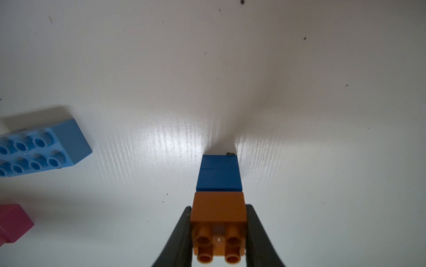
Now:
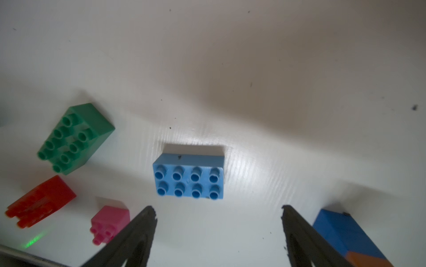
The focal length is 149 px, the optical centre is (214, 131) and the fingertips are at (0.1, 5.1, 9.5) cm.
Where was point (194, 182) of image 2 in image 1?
[26, 152]
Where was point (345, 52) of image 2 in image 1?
out of view
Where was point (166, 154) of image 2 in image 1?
[13, 131]
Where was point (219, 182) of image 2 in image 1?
[58, 146]
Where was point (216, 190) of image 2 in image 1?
[54, 156]
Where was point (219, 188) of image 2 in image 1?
[62, 154]
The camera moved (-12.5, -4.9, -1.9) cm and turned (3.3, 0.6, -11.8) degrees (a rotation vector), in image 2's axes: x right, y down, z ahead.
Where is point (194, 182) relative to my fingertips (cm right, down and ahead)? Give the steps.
In image 1: (26, 152)
Lens distortion: small
Without the rotation = (26, 152) rotated by (-3.3, -0.6, 11.8) degrees = (20, 121)
Parallax in x = 20 − 194 = -174 px
Pixels from centre = 20 − 214 = -194 px
Depth = (focal length × move right − pixels from centre × move ahead) / parallax = (149 × (-12.5) − (-194) × (-1.9)) / (-174) = (-1862.5 − 368.6) / (-174) = -2231.1 / (-174) = 12.8 cm
Right of the camera ≈ -1.7 cm
Down from the camera ≈ 4.0 cm
Offset = (right, down, depth) − fingertips = (-1.7, 4.0, 12.8) − (0.1, 5.1, 9.5) = (-1.8, -1.1, 3.3) cm
Would closing now pinch that exact spot? no
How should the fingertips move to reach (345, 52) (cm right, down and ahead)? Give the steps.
In image 1: out of view, so can't triangulate
Estimated depth ≈ 11.1 cm
Right of the camera ≈ 9.7 cm
Down from the camera ≈ -5.5 cm
Offset = (right, down, depth) − fingertips = (9.7, -5.5, 11.1) − (0.1, 5.1, 9.5) = (9.6, -10.6, 1.6) cm
Would closing now pinch that exact spot? no
